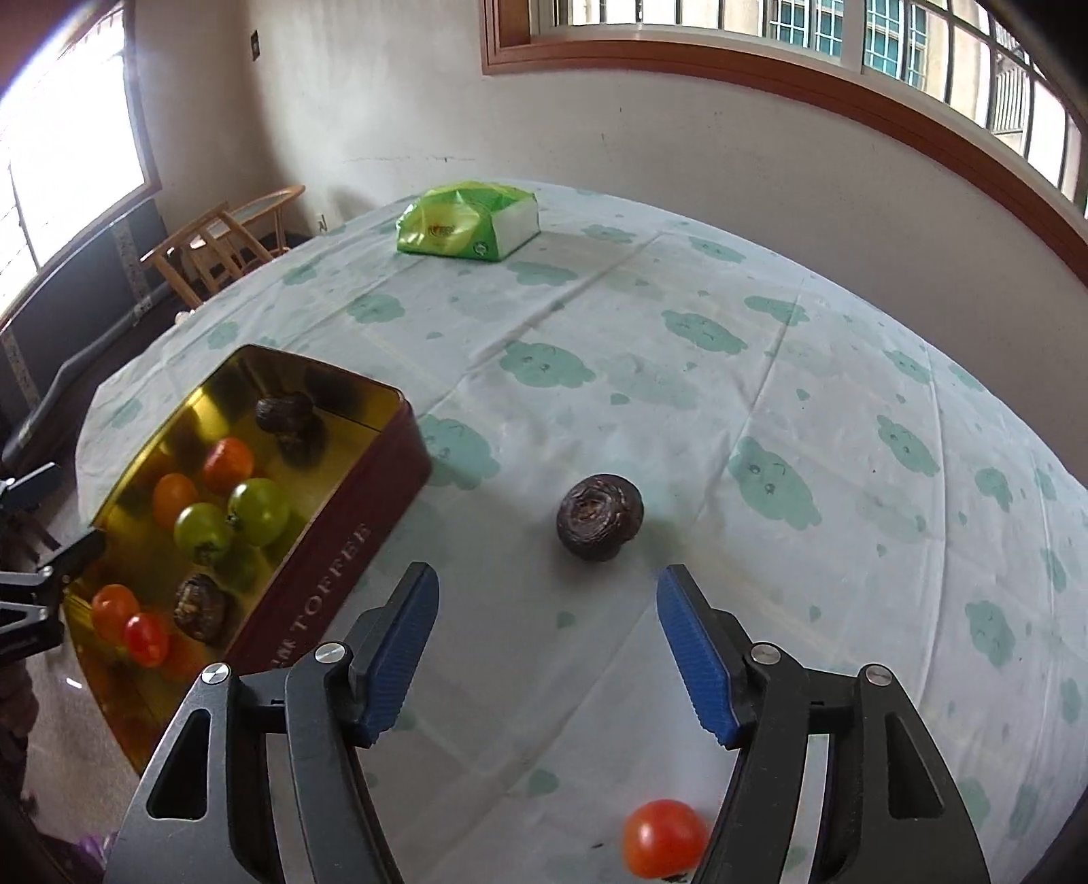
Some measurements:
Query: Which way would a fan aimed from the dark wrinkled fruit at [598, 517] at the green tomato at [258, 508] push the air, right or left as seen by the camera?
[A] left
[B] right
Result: A
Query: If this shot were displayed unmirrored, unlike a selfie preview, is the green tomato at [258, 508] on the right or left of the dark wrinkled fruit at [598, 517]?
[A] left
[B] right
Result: A
